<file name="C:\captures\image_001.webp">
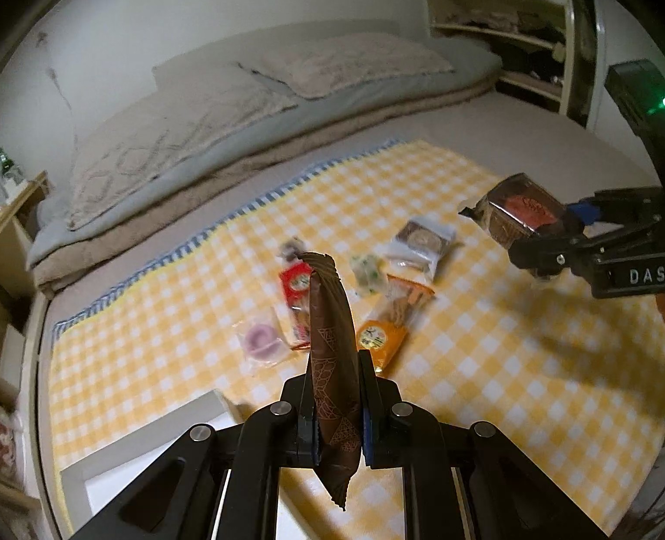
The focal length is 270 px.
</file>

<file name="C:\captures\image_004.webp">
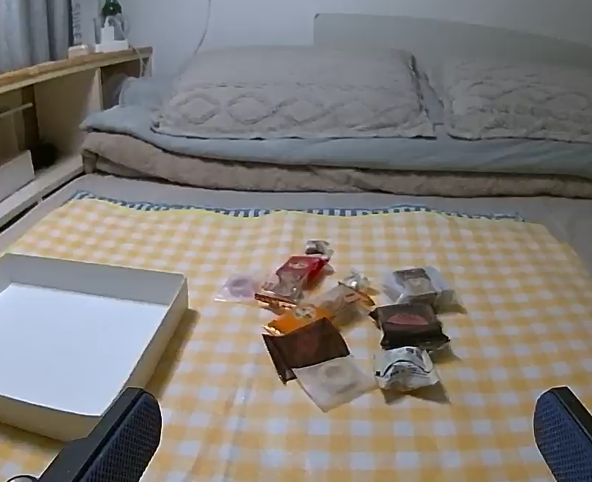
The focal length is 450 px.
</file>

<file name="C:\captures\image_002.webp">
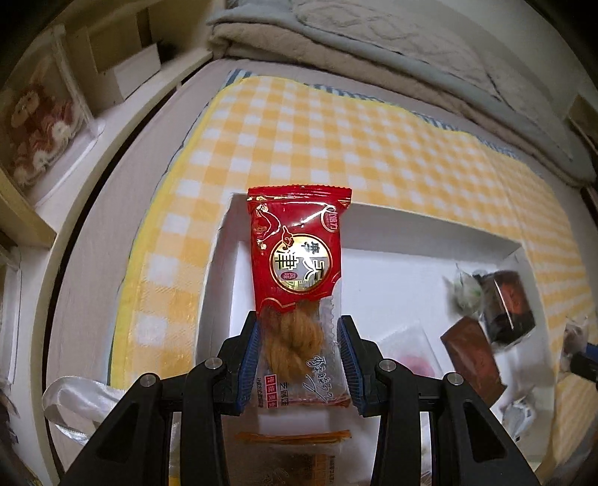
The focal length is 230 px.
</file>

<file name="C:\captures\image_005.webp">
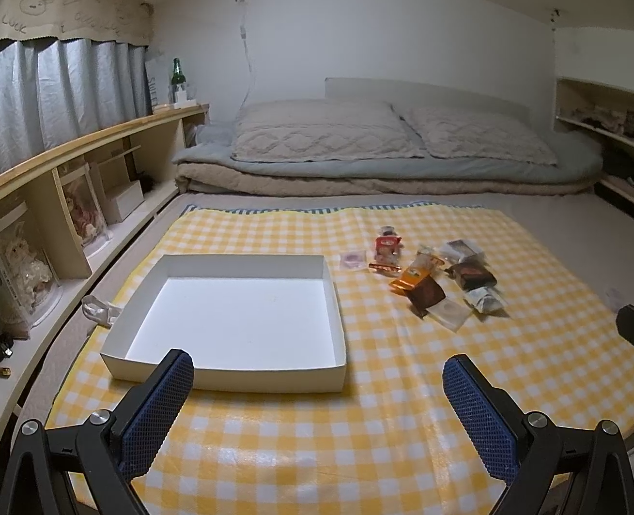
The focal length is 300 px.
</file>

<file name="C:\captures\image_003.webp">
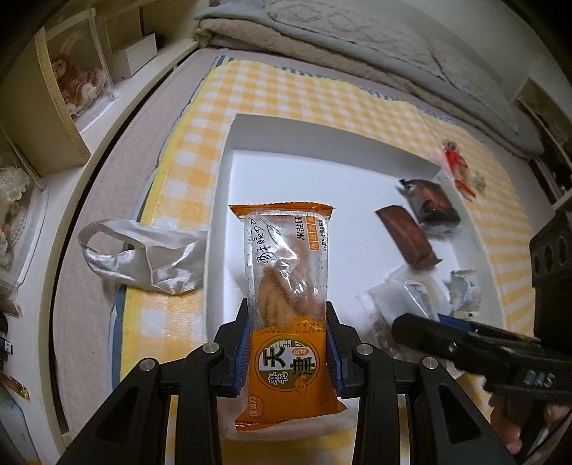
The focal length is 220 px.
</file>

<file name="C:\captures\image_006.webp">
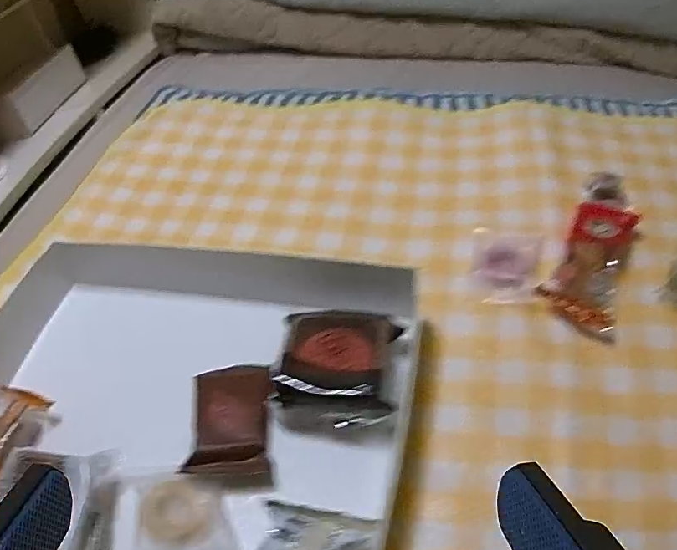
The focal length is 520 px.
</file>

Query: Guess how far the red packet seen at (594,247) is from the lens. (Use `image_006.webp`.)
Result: 35.3 cm
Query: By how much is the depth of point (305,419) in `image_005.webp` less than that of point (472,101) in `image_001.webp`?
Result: 42.9 cm
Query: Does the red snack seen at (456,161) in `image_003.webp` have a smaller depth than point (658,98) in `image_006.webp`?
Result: yes
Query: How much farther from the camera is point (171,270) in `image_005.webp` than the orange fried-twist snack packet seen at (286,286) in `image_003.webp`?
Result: 42.6 cm
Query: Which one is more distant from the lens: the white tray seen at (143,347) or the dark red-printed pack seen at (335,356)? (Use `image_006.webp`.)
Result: the white tray
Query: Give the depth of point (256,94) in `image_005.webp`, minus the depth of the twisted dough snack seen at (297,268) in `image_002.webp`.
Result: 110.3 cm
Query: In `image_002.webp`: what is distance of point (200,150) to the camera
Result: 17.9 cm
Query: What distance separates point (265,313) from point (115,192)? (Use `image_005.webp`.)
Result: 65.0 cm
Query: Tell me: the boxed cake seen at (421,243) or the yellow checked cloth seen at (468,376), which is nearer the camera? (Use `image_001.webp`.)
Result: the yellow checked cloth
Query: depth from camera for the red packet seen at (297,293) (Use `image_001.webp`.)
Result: 26.9 cm
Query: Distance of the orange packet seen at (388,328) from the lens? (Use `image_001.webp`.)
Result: 23.3 cm
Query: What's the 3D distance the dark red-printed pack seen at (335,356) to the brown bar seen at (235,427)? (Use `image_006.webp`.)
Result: 7.5 cm
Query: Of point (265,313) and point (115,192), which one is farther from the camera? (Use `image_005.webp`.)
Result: point (115,192)
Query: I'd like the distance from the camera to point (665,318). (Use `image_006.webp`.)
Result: 32.7 cm
